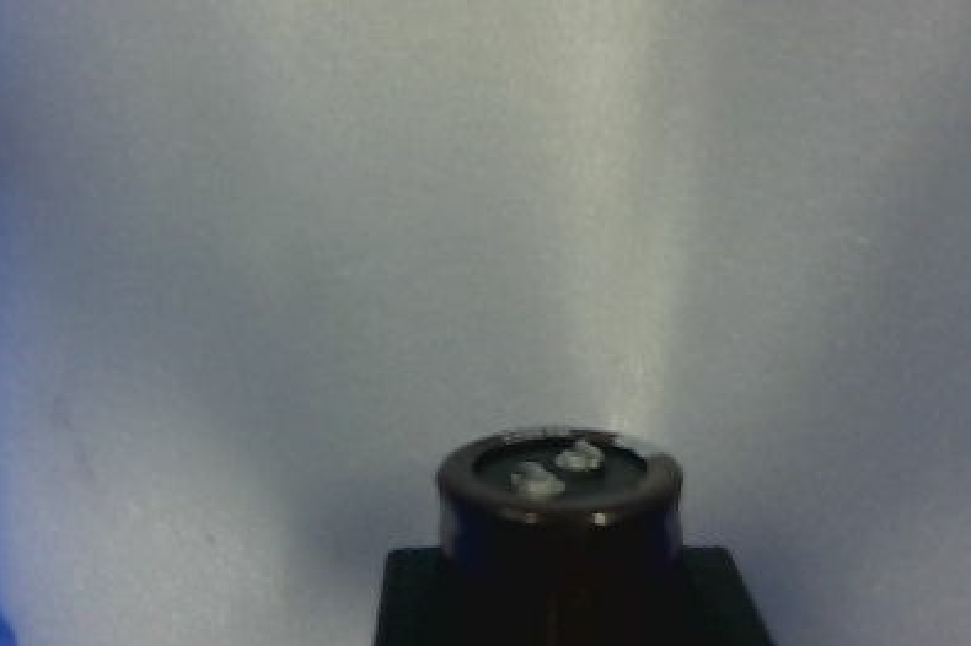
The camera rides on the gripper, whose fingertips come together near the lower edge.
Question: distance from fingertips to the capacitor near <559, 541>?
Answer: Roughly 0.040 m

